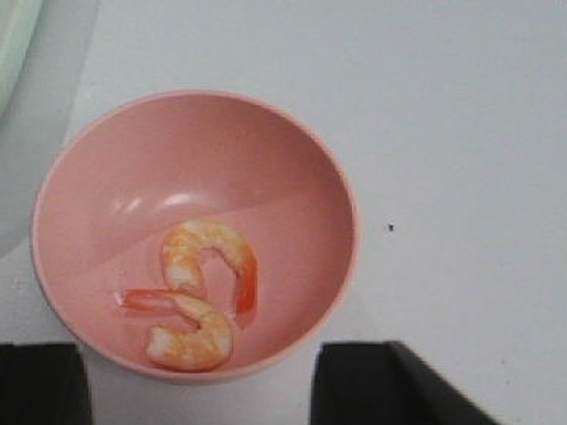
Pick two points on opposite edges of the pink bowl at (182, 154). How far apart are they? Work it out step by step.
Real size: about 13.2 cm
Edges: (32, 236), (357, 236)
Size in pixels = 357 - 32 = 325 px
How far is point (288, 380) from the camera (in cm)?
33.3
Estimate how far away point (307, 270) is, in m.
0.333
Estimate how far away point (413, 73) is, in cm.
41.9
